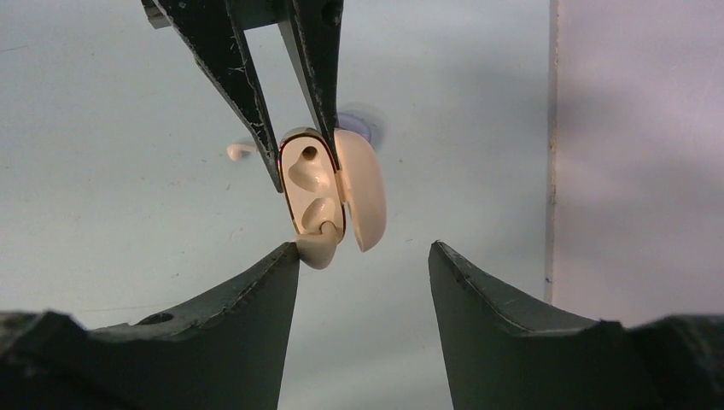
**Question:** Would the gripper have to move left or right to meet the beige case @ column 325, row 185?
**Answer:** left

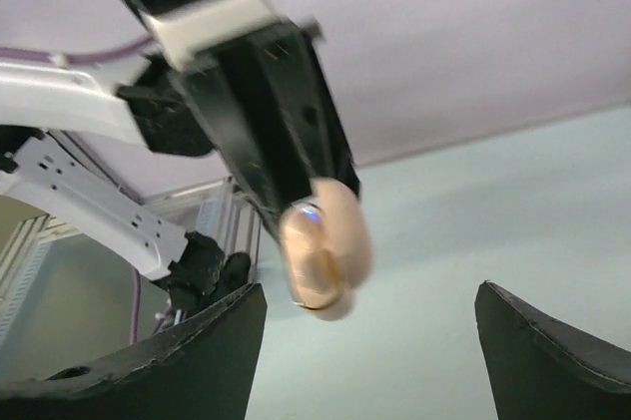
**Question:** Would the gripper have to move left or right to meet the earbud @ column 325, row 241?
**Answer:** left

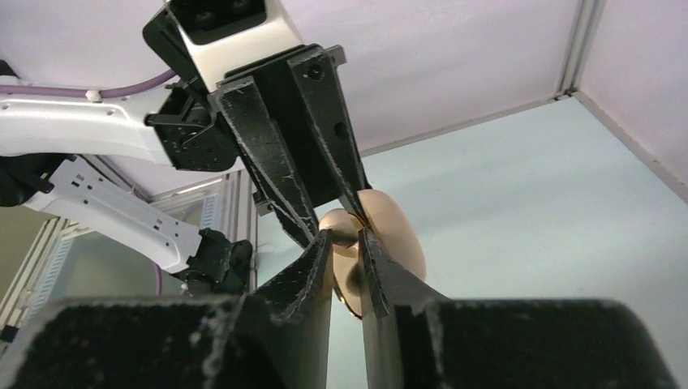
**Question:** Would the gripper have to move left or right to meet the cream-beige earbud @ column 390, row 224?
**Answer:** right

